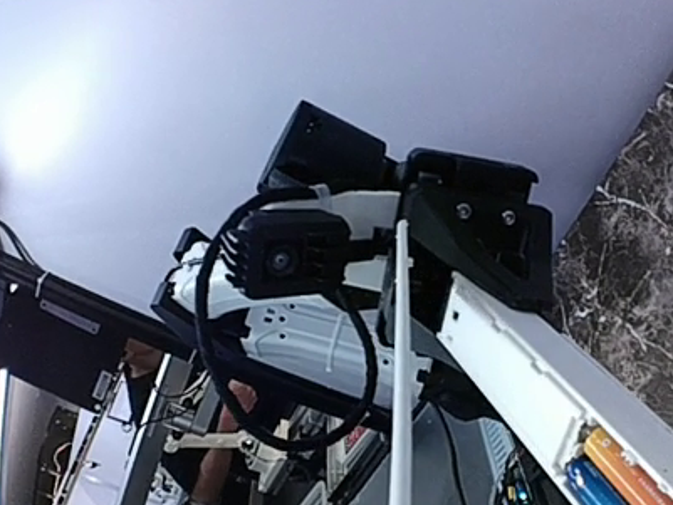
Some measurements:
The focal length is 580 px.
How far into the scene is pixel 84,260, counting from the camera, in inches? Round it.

31 inches

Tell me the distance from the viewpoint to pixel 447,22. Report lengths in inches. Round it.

25 inches

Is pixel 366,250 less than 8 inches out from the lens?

no

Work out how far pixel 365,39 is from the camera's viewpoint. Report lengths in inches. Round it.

25 inches

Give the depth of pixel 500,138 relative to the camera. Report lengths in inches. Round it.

27 inches

